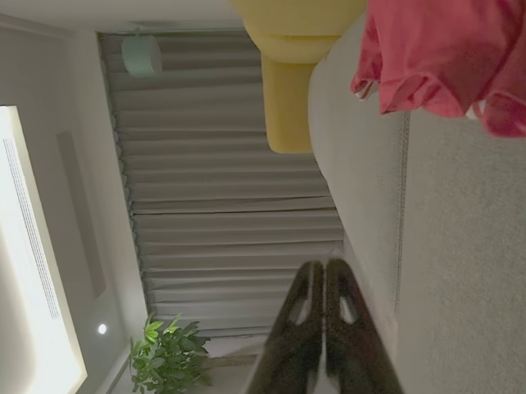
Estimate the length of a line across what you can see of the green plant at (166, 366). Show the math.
Actual size: about 56.4 cm
Endpoints: (132, 367), (202, 366)
Size in pixels = sqrt((202 - 132)^2 + (367 - 366)^2) = 70 px
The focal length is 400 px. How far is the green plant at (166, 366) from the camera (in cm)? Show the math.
Distance = focal length * actual size / size in pixels = 400 * 56.4 / 70 = 322.3 cm
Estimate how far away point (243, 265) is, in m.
3.995
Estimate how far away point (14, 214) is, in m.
2.753
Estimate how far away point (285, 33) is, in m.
1.408
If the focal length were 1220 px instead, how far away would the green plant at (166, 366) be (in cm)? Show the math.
Distance = focal length * actual size / size in pixels = 1220 * 56.4 / 70 = 983.0 cm
